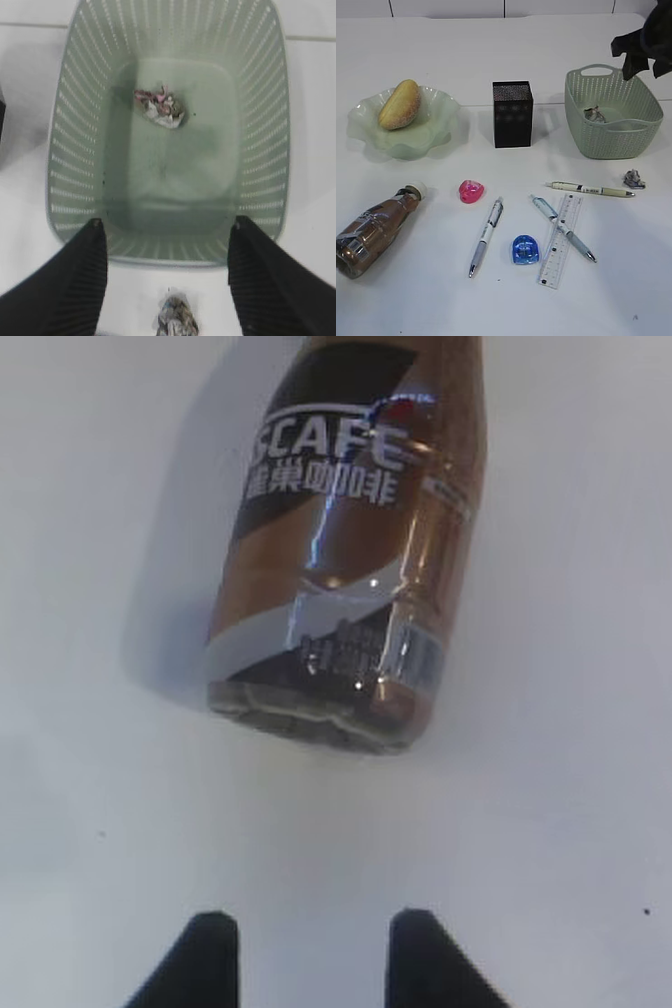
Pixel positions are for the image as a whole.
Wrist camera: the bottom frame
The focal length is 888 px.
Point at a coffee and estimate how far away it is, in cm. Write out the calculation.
Pixel: (341, 536)
Opposite edges: (239, 507), (466, 555)
Size in the image = √((466 − 239)² + (555 − 507)²) = 232 px
Real size ≈ 5.5 cm
Distance from the camera = focal length × real size / size in the image = 888 × 5.5 / 232 = 21.1 cm
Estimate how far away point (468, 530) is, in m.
0.214
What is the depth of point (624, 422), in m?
0.268
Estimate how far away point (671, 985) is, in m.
0.262
